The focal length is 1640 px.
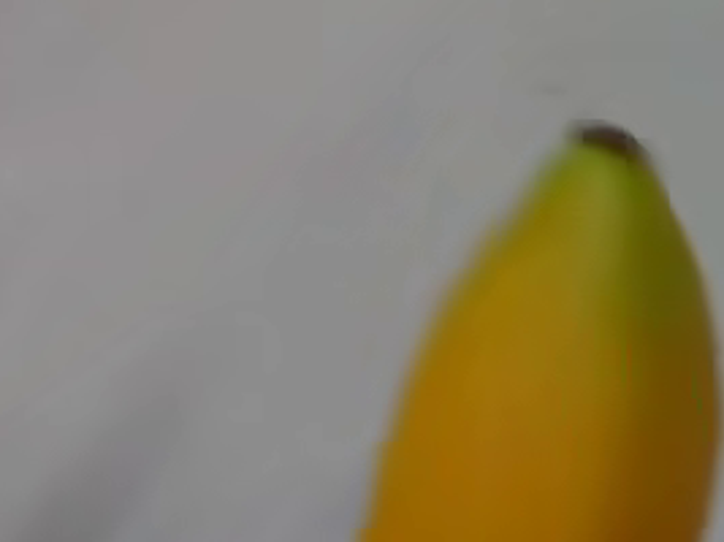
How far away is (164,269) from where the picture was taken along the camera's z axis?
0.351 meters

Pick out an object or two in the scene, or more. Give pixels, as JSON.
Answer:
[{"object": "banana", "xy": [524, 499]}]

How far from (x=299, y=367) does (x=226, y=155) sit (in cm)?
6.1

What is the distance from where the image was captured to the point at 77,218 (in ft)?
1.206

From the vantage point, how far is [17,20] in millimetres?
411

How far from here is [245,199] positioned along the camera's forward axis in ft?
1.169

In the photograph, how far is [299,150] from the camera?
36.0 cm

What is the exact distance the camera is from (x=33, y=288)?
359mm

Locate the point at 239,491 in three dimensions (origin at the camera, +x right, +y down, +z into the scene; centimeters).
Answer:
(-2.3, 4.2, 31.4)

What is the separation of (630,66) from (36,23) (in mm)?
150

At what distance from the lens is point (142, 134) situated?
0.377m

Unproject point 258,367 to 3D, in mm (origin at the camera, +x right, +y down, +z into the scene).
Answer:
(-20, 19, 330)

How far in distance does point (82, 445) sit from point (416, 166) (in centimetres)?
8.8

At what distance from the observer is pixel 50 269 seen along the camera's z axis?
1.184 ft

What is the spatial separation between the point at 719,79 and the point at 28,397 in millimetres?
156
